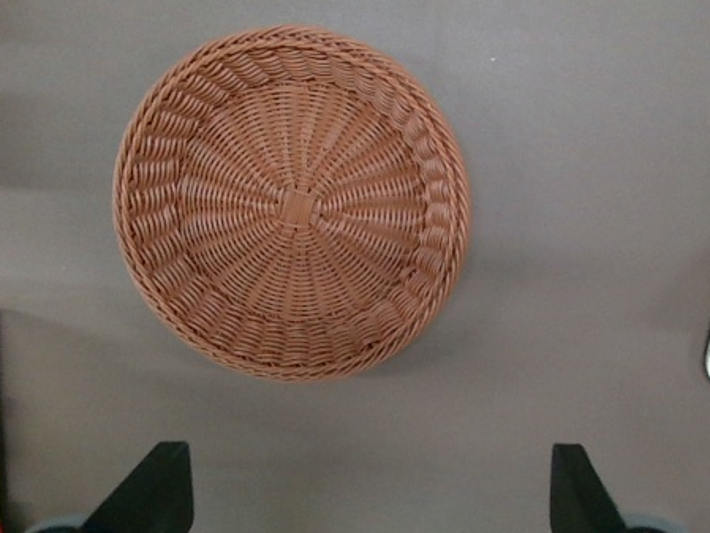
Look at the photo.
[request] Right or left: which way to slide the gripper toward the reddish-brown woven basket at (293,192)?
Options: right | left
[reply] left
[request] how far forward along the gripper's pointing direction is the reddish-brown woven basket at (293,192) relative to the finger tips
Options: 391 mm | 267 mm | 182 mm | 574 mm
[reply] 391 mm
